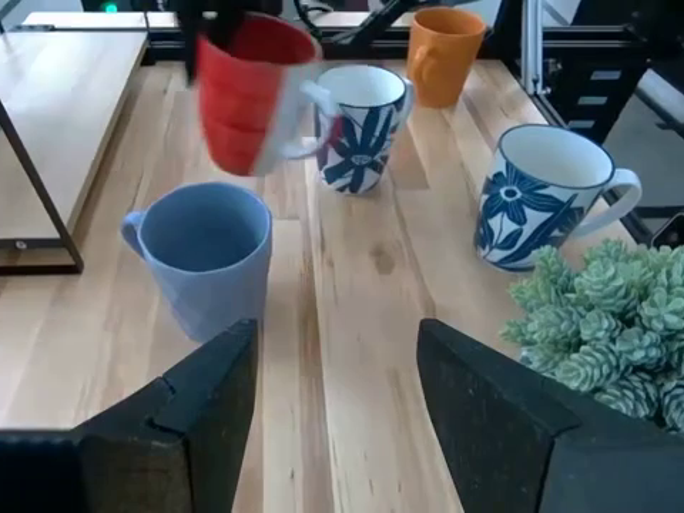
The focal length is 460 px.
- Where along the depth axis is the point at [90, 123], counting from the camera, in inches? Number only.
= 18.3
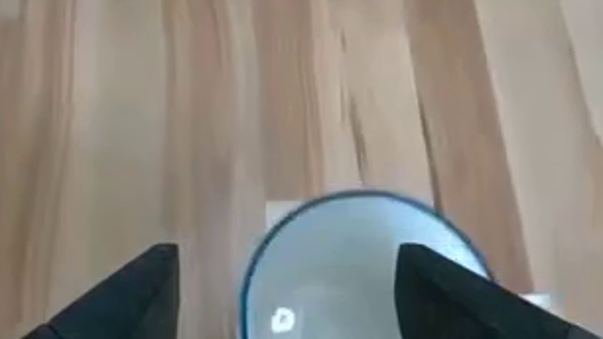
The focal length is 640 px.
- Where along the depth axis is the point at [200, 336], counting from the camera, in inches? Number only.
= 11.5
